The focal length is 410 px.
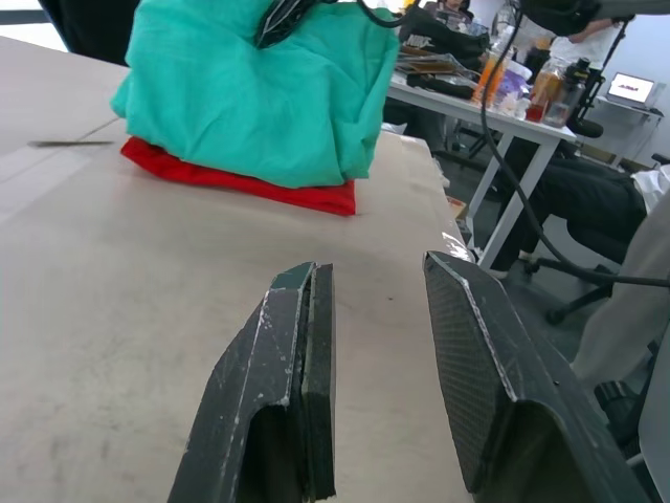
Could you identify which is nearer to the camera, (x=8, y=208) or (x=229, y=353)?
(x=229, y=353)

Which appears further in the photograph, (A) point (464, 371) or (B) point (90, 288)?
(B) point (90, 288)

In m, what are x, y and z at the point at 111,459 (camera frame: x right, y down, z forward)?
(-0.091, 0.084, 0.164)

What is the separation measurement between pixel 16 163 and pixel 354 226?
29.0 cm

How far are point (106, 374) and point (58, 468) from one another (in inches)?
1.79

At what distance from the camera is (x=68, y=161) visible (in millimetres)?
363

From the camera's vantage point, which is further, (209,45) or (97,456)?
(209,45)

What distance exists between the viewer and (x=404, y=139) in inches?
26.10

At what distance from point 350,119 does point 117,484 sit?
0.327 meters

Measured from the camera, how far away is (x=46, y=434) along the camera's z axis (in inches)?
6.55

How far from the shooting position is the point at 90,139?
0.409 meters

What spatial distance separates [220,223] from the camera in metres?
0.331

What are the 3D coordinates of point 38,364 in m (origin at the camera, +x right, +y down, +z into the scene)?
(-0.140, 0.054, 0.192)

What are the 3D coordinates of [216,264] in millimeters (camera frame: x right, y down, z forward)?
(-83, 10, 284)

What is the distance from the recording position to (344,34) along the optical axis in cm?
37.5

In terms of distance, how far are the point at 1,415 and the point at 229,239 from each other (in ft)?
0.572

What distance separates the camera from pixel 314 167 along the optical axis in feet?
1.210

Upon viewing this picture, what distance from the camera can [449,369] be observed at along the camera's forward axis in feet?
0.264

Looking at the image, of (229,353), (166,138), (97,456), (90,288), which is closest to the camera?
(229,353)

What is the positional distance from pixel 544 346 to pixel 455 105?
1.169m

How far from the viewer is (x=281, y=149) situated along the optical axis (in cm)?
36.0

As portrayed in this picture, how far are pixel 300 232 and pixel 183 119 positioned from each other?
13.5 cm

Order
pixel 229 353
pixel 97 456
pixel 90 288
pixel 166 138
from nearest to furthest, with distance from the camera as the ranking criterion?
1. pixel 229 353
2. pixel 97 456
3. pixel 90 288
4. pixel 166 138
